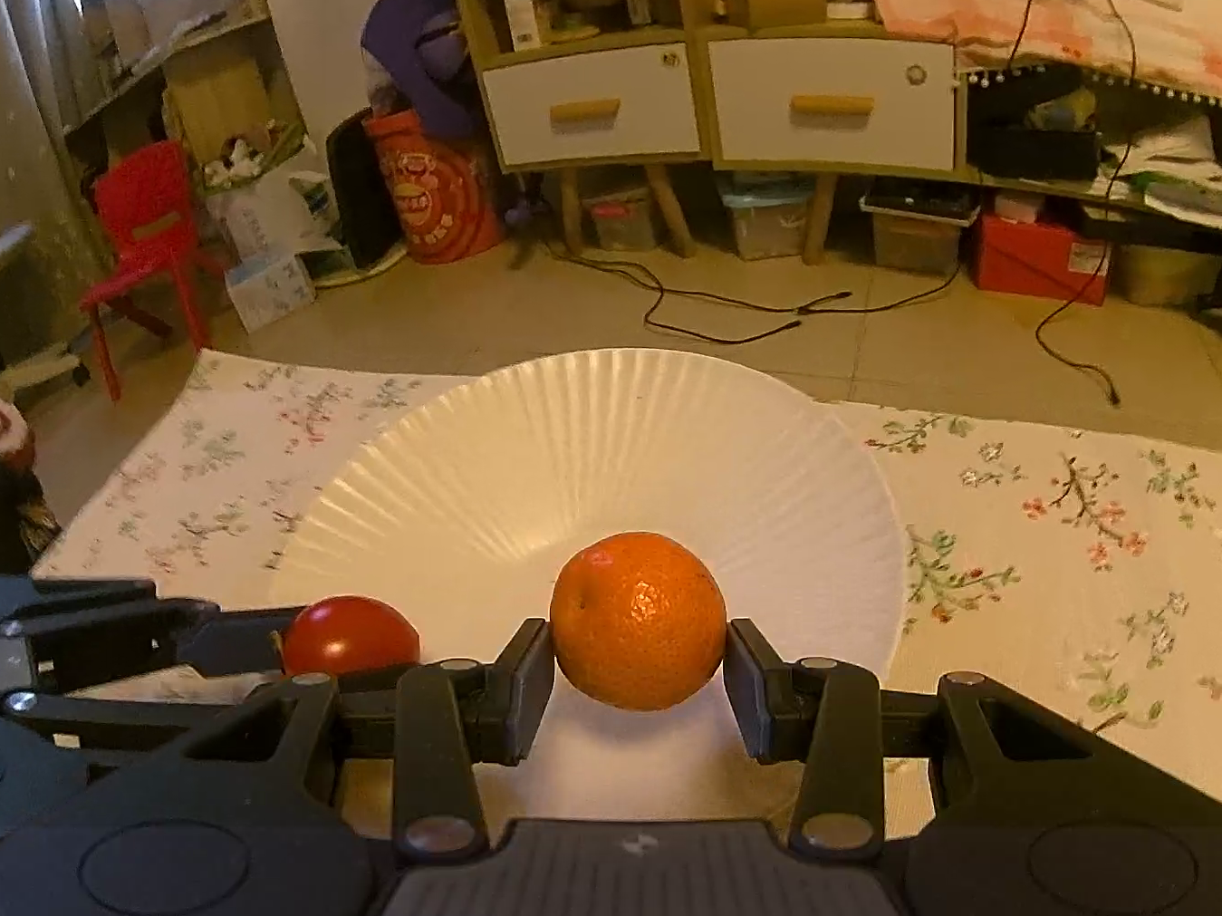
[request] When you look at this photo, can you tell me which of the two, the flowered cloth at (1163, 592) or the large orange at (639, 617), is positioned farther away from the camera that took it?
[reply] the flowered cloth
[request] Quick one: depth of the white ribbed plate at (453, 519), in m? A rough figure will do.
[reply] around 0.25 meters
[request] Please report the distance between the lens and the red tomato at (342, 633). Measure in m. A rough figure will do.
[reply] around 0.16 meters
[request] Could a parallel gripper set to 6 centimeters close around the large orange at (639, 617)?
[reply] yes
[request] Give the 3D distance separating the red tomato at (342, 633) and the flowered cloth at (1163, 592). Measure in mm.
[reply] around 265 millimeters
